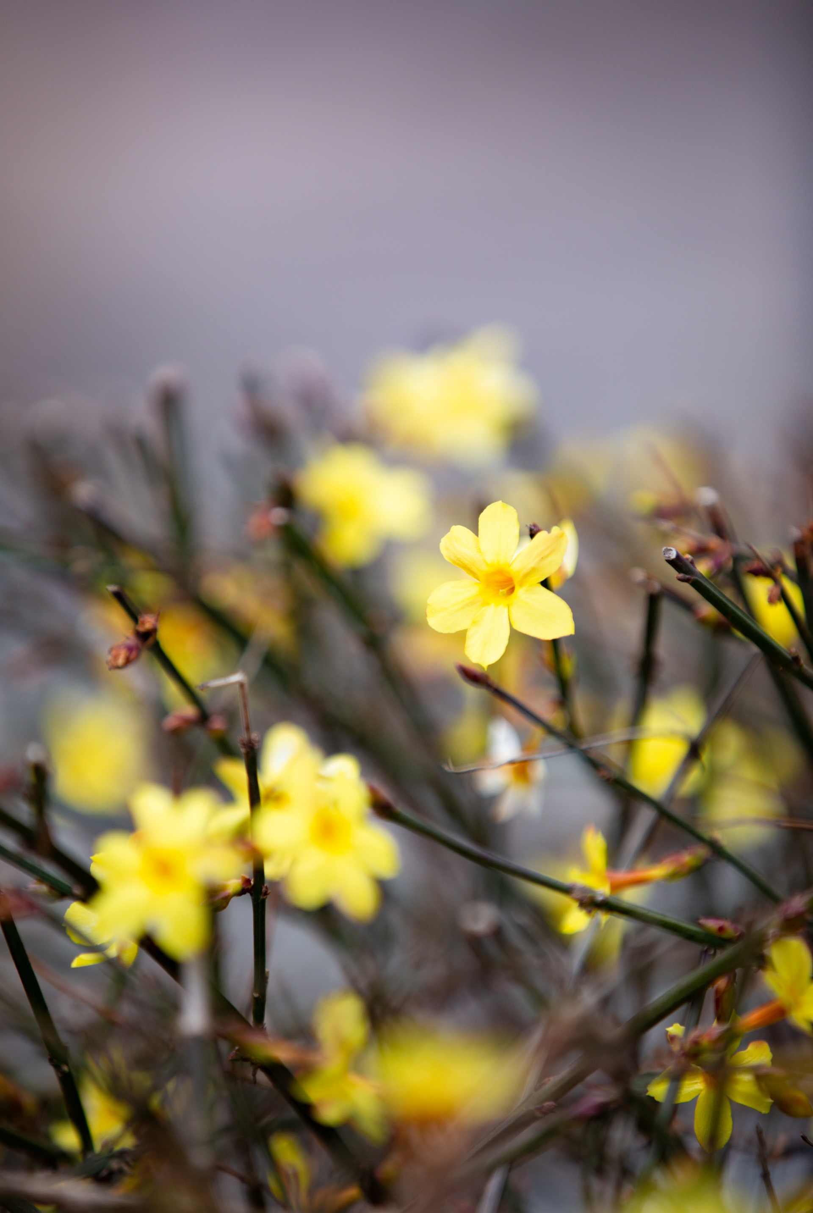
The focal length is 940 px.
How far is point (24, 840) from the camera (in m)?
0.147
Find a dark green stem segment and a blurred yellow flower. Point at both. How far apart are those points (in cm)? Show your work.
Dark green stem segment: at (540, 878), depth ≈ 15.2 cm
Blurred yellow flower: at (163, 871), depth ≈ 13.7 cm
Difference across the image ≈ 5.7 cm
Depth difference = 15.2 − 13.7 = 1.5 cm
Straight-line distance = √(difference across the image² + depth difference²) = √(5.7² + 1.5²) = 5.9 cm
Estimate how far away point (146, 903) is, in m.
0.132
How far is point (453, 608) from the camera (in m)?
0.160
